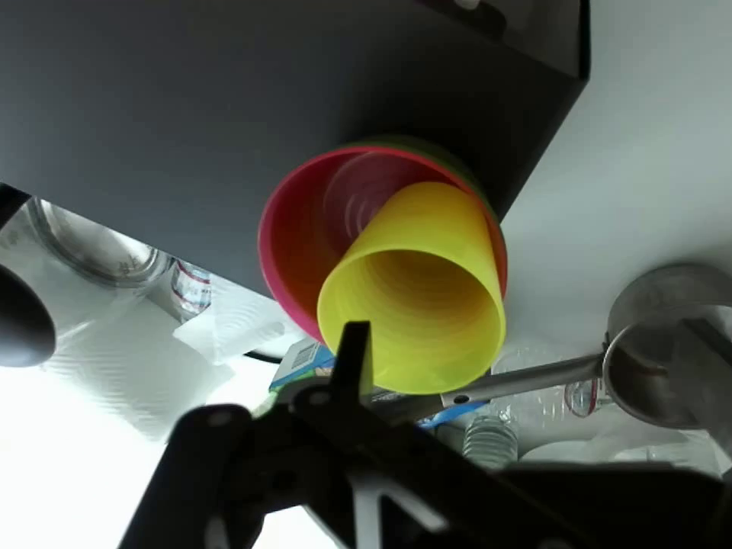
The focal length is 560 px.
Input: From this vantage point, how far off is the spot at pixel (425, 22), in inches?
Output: 9.7in
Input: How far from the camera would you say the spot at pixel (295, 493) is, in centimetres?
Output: 11.8cm
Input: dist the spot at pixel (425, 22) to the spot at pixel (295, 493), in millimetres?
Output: 208mm
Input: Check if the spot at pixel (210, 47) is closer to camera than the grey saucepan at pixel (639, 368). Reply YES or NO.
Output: YES
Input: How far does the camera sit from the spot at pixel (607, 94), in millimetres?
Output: 432mm
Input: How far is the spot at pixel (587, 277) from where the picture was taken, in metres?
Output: 0.528m
